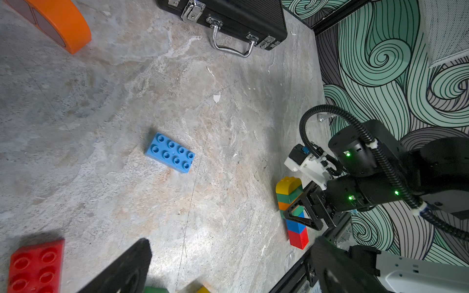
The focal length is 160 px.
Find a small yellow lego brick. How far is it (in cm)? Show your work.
Location: (289, 183)
Endpoints: (276, 193), (297, 178)
Apparent span = sqrt((297 - 276)^2 + (193 - 178)^2) = 26 px
True span: about 5.9 cm
Depth = focal length * true span / apparent span = 160 * 5.9 / 26 = 36.3 cm
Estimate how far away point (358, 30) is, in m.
0.632
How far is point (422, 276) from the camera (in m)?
0.316
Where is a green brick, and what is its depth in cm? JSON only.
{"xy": [293, 214], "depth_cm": 37.3}
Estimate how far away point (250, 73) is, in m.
0.398
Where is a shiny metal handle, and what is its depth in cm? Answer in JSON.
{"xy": [215, 23], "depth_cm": 30.6}
